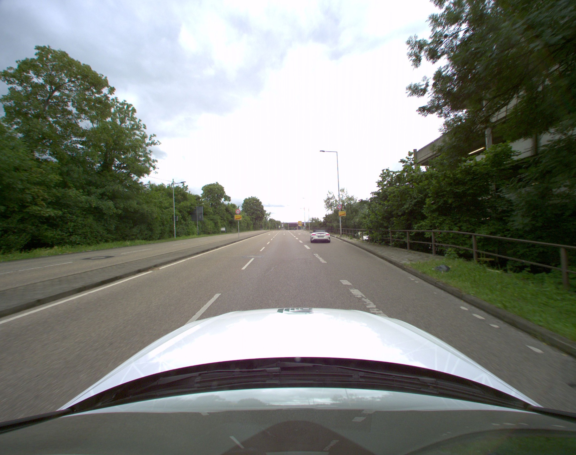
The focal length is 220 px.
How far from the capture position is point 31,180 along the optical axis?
38.5 ft

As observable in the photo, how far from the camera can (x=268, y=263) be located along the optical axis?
908 centimetres

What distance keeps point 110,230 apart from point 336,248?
19.3 m

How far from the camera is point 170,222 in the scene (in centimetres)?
2874

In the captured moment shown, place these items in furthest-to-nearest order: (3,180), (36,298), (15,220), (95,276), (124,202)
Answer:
(124,202)
(15,220)
(3,180)
(95,276)
(36,298)

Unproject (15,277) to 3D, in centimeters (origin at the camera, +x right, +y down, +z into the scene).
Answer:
(-877, 161, 683)

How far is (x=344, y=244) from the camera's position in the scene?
59.0ft

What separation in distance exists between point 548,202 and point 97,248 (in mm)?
23979

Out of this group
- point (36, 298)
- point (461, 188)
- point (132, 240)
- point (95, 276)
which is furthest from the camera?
point (132, 240)

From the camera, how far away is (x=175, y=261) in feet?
32.3

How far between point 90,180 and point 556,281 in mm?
26339

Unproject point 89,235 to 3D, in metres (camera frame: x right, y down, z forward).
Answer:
(-15.40, 0.66, 16.36)

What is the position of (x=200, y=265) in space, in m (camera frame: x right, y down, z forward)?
(-3.64, 1.55, 8.59)

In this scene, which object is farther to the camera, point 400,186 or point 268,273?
point 400,186

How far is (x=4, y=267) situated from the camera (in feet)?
28.6

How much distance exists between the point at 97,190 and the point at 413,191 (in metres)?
22.9

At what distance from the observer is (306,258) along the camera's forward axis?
34.3 ft

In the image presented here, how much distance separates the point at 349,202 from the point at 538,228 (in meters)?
31.5

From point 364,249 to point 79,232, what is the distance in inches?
794

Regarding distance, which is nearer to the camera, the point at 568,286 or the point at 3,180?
the point at 568,286

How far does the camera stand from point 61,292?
485 cm

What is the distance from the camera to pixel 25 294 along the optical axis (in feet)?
15.4

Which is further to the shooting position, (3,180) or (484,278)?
(3,180)
